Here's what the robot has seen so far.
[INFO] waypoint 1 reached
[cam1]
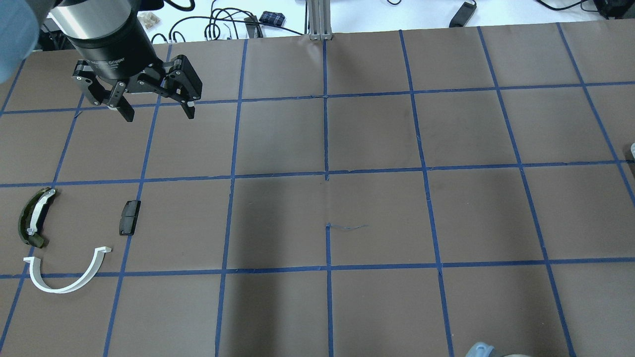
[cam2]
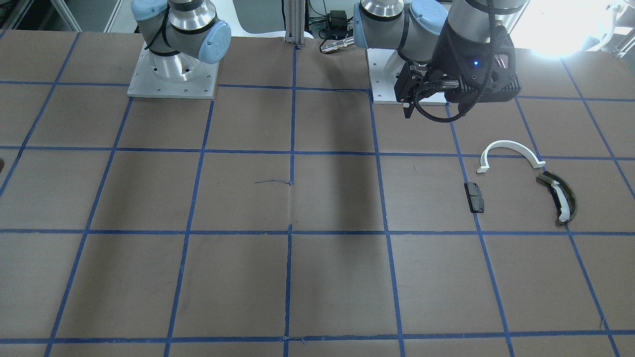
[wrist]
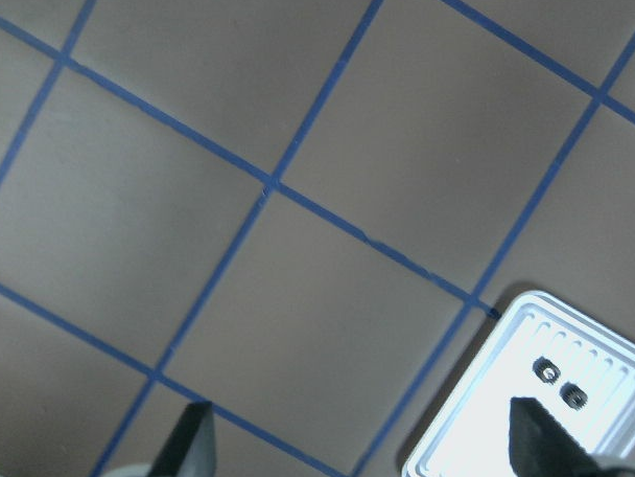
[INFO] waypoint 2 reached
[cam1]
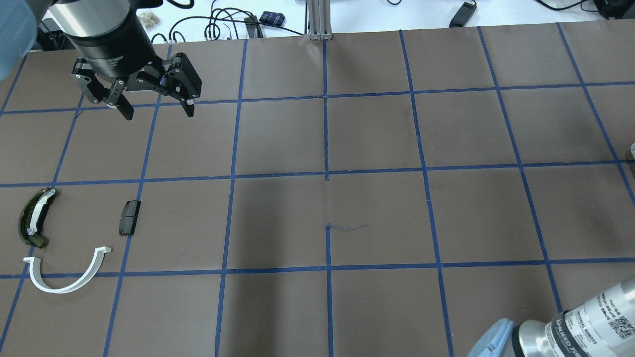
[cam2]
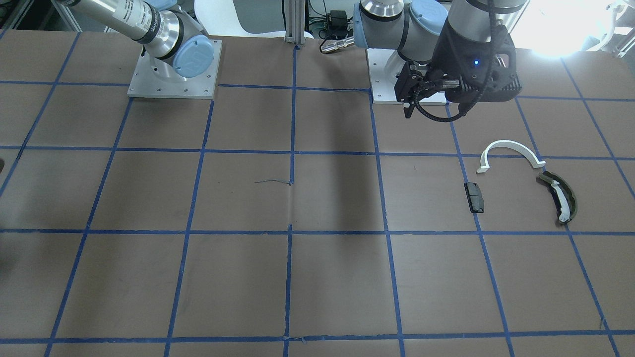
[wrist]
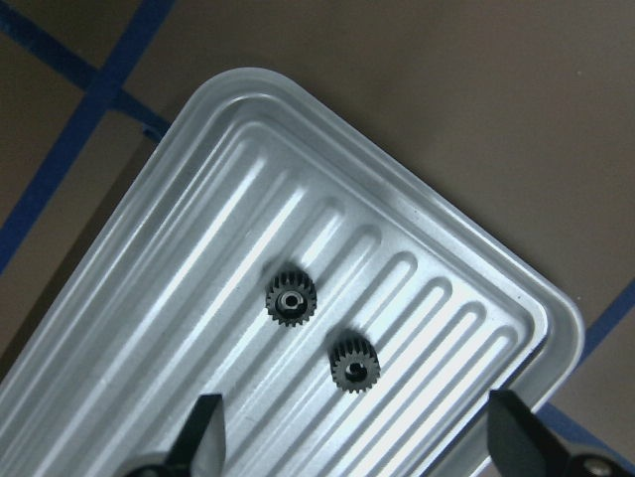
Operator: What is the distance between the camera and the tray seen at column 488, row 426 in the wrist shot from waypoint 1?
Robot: About 51.3 cm
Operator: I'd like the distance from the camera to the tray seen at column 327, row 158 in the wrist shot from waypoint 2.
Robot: About 18.7 cm
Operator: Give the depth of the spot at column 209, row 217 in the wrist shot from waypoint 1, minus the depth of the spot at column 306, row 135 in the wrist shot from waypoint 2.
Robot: 30.7 cm
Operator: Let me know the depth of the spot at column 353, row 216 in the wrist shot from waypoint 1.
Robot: About 48.9 cm
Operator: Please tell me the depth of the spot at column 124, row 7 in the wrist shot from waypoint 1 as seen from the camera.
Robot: About 46.8 cm
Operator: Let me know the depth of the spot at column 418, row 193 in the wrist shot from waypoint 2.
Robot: About 19.1 cm
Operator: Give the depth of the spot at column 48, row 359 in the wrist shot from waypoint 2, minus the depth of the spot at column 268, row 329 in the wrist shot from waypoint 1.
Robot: -31.0 cm
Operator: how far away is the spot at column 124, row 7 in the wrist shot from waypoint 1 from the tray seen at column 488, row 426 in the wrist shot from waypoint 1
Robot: About 56.0 cm
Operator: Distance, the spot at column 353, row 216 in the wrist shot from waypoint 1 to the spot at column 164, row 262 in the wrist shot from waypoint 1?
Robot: About 19.8 cm
